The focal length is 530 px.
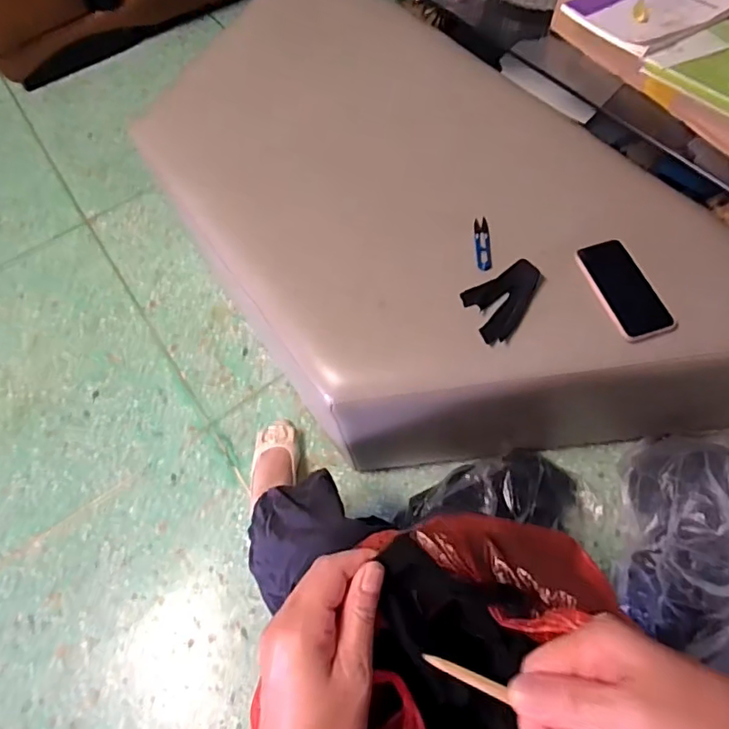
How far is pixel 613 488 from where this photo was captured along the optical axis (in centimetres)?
98.4

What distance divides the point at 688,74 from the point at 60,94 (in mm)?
1746

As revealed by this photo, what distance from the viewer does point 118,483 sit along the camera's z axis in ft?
3.433

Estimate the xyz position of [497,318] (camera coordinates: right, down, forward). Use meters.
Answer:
(0.182, -0.065, 0.714)

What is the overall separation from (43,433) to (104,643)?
424 millimetres

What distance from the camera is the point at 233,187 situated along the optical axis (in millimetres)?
857

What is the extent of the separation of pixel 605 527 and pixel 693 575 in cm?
19.9

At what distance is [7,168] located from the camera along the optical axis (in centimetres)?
150.1

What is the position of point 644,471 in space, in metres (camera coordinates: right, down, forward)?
(0.484, 0.180, 0.914)

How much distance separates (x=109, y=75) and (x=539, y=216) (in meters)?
1.591

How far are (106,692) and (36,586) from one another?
22.4 centimetres

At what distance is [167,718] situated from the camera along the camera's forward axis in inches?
33.92

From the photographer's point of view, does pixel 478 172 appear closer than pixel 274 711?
No

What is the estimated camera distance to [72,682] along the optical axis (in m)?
0.889

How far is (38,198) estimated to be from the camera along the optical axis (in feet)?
4.713

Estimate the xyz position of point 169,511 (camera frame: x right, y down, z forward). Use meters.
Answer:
(-0.356, 0.264, 1.015)

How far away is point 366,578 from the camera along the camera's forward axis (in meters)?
0.318

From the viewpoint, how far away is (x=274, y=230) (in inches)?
32.97

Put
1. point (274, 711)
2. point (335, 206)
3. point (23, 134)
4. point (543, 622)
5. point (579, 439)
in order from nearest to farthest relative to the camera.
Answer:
point (274, 711), point (543, 622), point (335, 206), point (579, 439), point (23, 134)

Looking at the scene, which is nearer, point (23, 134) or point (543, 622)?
point (543, 622)

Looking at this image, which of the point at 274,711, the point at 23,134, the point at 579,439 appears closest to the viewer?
the point at 274,711

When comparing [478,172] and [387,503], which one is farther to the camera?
[387,503]

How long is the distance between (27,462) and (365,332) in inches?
29.96
